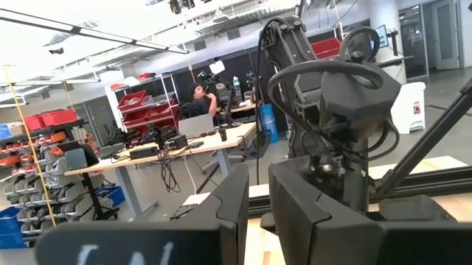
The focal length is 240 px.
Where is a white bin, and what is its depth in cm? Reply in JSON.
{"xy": [407, 110], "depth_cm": 311.8}
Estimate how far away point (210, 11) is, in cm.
408.7
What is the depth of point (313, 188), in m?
0.080
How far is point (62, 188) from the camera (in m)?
2.352
